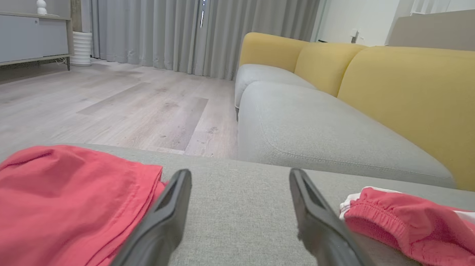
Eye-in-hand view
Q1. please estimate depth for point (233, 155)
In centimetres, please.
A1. Roughly 129.1 centimetres

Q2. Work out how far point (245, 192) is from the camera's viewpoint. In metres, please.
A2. Roughly 0.319 metres

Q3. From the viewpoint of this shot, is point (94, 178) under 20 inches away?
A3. Yep

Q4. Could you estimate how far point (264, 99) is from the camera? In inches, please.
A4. Roughly 41.6 inches

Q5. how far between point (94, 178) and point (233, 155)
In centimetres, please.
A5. Roughly 107.4 centimetres

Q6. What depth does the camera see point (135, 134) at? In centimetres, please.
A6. Roughly 133.2 centimetres

